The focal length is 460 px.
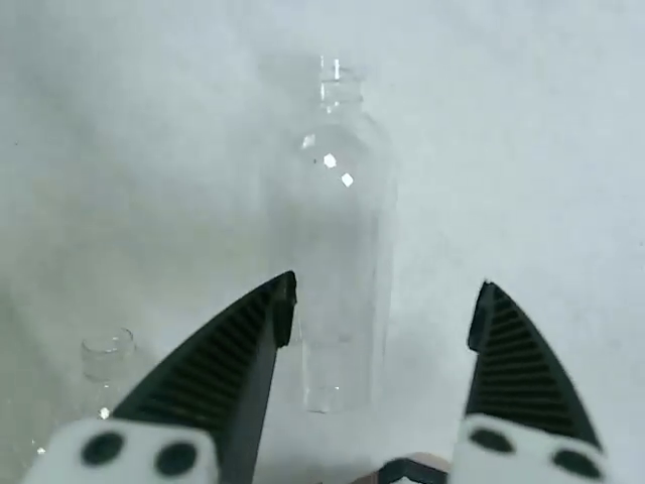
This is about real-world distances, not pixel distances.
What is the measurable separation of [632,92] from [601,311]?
3.32 inches

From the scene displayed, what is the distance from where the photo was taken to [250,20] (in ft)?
0.475

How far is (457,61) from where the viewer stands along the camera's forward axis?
0.146 metres

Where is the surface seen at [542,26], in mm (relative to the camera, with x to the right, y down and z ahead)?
(69, -64, 140)

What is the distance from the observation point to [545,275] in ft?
0.580

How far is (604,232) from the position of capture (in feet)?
0.549

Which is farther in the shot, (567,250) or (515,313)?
(567,250)

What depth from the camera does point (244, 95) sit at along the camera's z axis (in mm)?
154

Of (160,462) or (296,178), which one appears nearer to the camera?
(160,462)

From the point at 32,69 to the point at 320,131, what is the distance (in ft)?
0.328

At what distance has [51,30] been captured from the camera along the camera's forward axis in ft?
0.492

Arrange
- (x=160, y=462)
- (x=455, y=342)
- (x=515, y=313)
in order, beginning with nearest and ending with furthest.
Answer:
1. (x=160, y=462)
2. (x=515, y=313)
3. (x=455, y=342)

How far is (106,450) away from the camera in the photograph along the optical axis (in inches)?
2.83

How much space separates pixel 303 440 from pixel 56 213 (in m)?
0.149

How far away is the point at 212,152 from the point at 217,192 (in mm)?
15

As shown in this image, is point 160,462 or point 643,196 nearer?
point 160,462

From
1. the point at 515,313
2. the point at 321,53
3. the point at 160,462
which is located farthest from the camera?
the point at 321,53

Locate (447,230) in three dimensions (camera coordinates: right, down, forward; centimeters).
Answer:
(4.9, -0.2, 17.1)

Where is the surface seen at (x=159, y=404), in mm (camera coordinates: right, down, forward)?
(-29, 31, 85)

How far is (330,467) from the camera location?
0.228 m

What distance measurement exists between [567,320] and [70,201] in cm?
20.0

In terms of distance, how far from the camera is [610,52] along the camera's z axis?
0.464 feet

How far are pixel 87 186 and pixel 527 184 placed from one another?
0.526 feet
